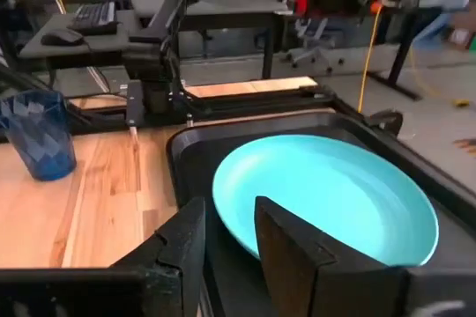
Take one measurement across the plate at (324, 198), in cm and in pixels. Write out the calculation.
Actual size ≈ 25.1 cm
Opposite edges: (213, 194), (430, 203)
Size in pixels = √((430 - 213)² + (203 - 194)²) = 217 px
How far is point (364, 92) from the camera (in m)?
2.963
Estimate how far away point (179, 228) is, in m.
0.076
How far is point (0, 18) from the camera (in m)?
2.642
